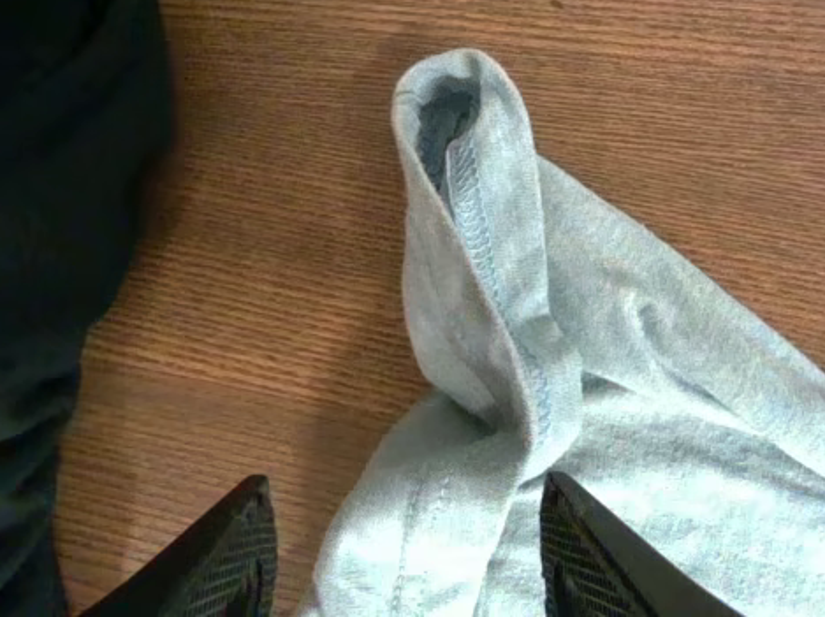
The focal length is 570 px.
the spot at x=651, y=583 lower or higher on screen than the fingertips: lower
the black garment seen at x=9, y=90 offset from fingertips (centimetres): left by 10; up by 6; forward by 9
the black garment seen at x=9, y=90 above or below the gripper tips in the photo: above
